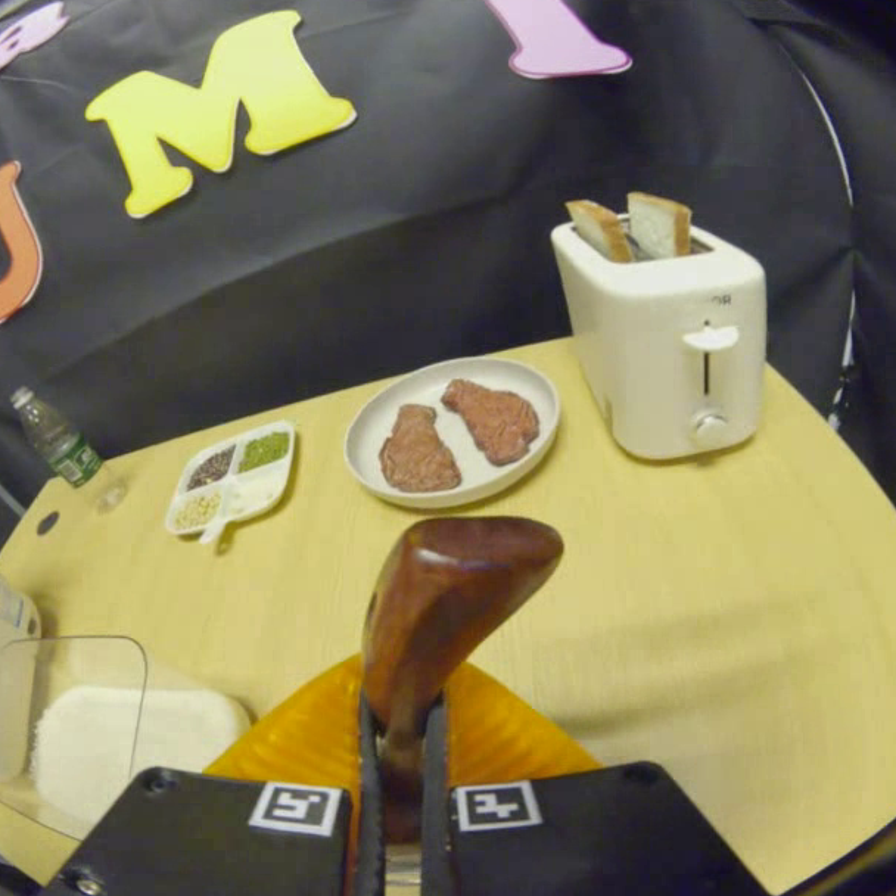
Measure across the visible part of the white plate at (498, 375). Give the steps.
True size ≈ 19.9 cm
Opposite edges: (347, 465), (558, 402)
Size in pixels = √((558 - 347)² + (465 - 402)²) = 220 px
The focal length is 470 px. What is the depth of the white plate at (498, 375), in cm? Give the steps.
Distance from the camera = focal length × true size / size in pixels = 470 × 19.9 / 220 = 42.5 cm
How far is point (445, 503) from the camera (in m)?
0.36
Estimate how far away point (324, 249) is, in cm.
54.4
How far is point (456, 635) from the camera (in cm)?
8.6
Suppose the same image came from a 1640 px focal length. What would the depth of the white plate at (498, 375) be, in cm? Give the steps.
Distance from the camera = focal length × true size / size in pixels = 1640 × 19.9 / 220 = 148.3 cm
